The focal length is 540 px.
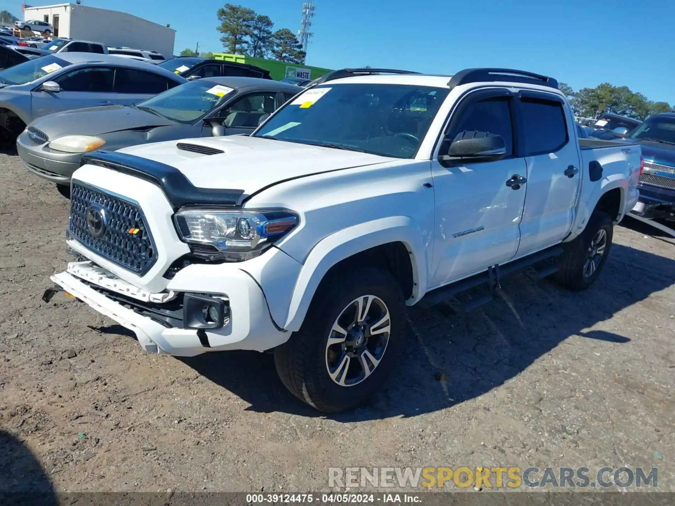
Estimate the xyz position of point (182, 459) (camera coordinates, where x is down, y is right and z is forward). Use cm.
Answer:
(103, -77, 271)

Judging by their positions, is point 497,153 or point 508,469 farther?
point 497,153

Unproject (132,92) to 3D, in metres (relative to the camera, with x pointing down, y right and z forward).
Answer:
(-2.59, -3.32, 8.77)

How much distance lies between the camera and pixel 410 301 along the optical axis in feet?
11.4

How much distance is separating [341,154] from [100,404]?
2.06m

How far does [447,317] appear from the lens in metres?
4.71

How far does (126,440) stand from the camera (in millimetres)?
2791

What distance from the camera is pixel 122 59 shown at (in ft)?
29.3

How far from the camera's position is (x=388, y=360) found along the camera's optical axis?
10.9 feet

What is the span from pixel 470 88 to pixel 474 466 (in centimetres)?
252

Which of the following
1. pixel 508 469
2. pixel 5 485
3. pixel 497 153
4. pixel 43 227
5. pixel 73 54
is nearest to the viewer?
pixel 5 485

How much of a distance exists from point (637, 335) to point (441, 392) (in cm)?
247

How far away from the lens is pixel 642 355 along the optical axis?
4.54 metres

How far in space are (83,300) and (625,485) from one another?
3.15 meters

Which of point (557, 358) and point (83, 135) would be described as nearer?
point (557, 358)

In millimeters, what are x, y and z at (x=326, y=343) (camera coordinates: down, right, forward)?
(479, -61, 2875)

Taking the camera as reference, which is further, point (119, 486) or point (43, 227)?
point (43, 227)

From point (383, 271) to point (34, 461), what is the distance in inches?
79.4

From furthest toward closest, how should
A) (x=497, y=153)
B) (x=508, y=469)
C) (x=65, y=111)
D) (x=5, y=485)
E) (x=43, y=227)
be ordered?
(x=65, y=111) → (x=43, y=227) → (x=497, y=153) → (x=508, y=469) → (x=5, y=485)

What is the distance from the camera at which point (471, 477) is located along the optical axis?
2859 mm

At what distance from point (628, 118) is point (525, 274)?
10.7 m

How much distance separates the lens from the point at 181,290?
2.61 meters

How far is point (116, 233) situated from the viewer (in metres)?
2.93
